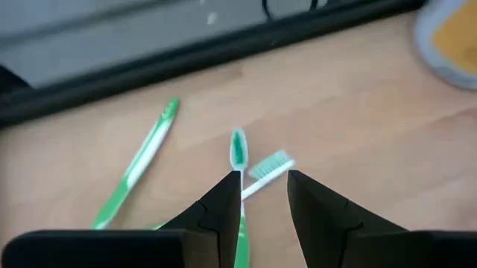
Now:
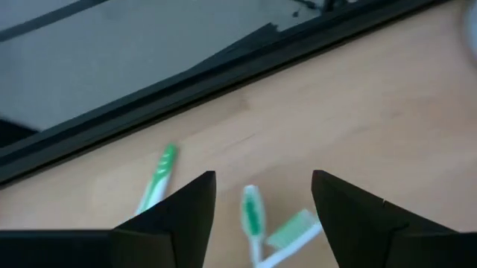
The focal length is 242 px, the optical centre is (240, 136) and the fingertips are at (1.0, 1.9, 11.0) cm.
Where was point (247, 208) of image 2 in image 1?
[235, 142]
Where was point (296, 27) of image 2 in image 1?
[287, 17]
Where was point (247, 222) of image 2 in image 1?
[233, 153]
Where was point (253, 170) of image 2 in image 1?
[241, 120]
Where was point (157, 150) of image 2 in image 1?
[162, 102]
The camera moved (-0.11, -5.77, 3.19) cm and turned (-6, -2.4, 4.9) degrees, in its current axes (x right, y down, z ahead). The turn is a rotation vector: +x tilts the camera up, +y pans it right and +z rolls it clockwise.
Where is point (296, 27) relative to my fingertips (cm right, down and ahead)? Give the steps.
In image 1: (287, 17)
Lens distortion: small
Corrected for the turn = (287, 17) rotated by (6, 2.4, -4.9) degrees = (289, -22)
Shift in y = -22 − 27 = -49 px
Pixels from centre = -22 − 136 = -158 px
Depth = (focal length × move down − pixels from centre × move ahead) ÷ shift = (242 × (-5.77) − (-158) × 3.19) ÷ (-49) = (-1396.34 − (-504.02)) ÷ (-49) = -892.32 ÷ (-49) = 18.2 cm
Right of the camera = (x − centre x) × depth ÷ focal length = (296 − 240) × 18.2 ÷ 242 = 4.2 cm
Down from the camera = (y − centre y) × depth ÷ focal length = (27 − 136) × 18.2 ÷ 242 = -8.2 cm
Offset = (right, down, depth) − fingertips = (4.2, -8.2, 18.2) − (1.0, 1.9, 11.0) = (3.2, -10.1, 7.2) cm
Between the fingers? no
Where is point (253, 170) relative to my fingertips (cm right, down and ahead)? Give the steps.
In image 1: (241, 120)
Lens distortion: small
Corrected for the turn = (241, 120) rotated by (6, 2.4, -4.9) degrees = (249, 94)
Shift in y = 94 − 170 = -76 px
Pixels from centre = 94 − 136 = -42 px
Depth = (focal length × move down − pixels from centre × move ahead) ÷ shift = (242 × (-5.77) − (-42) × 3.19) ÷ (-76) = (-1396.34 − (-133.98)) ÷ (-76) = -1262.36 ÷ (-76) = 16.6 cm
Right of the camera = (x − centre x) × depth ÷ focal length = (253 − 240) × 16.6 ÷ 242 = 0.9 cm
Down from the camera = (y − centre y) × depth ÷ focal length = (170 − 136) × 16.6 ÷ 242 = 2.3 cm
Offset = (right, down, depth) − fingertips = (0.9, 2.3, 16.6) − (1.0, 1.9, 11.0) = (-0.1, 0.4, 5.6) cm
Between the fingers? no
